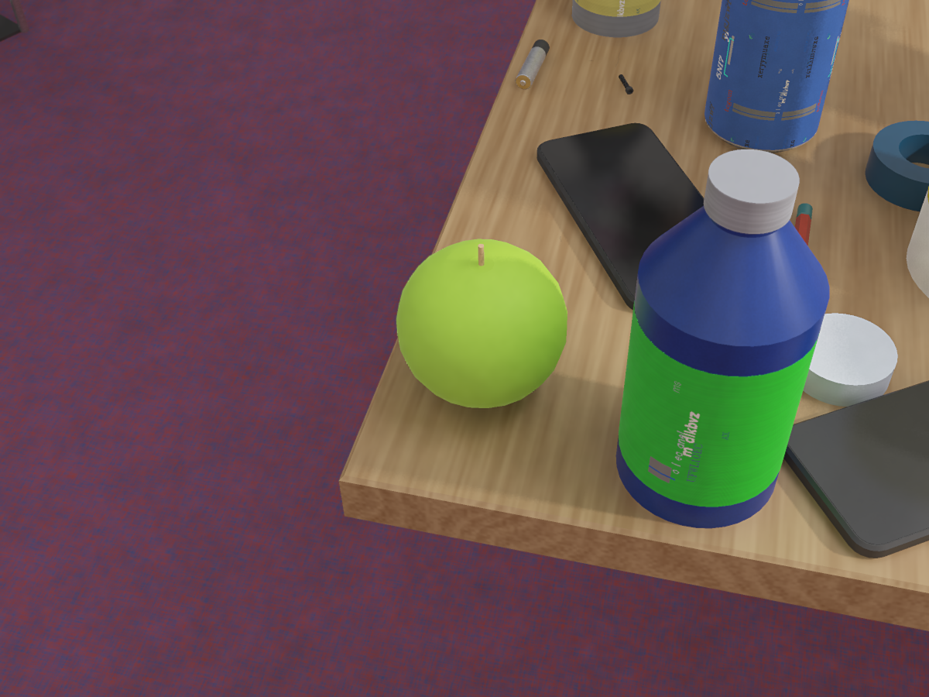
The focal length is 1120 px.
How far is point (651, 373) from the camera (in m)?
0.418
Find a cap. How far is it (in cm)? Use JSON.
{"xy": [850, 361], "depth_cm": 50.7}
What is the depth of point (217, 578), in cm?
124.4
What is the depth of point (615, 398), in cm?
51.4
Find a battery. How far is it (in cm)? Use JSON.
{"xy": [532, 64], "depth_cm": 69.6}
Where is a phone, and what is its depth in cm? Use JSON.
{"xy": [619, 193], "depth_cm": 60.7}
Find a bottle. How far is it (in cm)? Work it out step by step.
Position in the image: (720, 348)
Edge pixels: (632, 313), (811, 362)
Apparent size = √((811 − 632)² + (362 − 313)²) = 186 px
Real size ≈ 6.7 cm
Distance = focal length × real size / apparent size = 1120 × 6.7 / 186 = 40.3 cm
